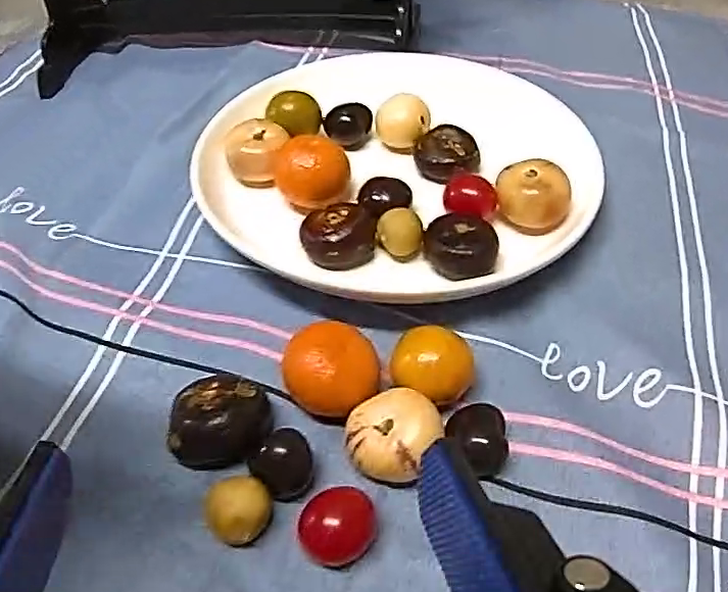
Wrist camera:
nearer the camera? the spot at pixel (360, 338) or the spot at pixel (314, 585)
The spot at pixel (314, 585)
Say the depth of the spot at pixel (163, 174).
41.6 cm
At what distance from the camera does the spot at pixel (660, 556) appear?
22.8 cm
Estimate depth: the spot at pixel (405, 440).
25.1 cm
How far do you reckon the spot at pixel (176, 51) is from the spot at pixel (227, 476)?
44.9 cm
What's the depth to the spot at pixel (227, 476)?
26.8 cm
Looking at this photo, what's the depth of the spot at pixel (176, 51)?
55.9 cm
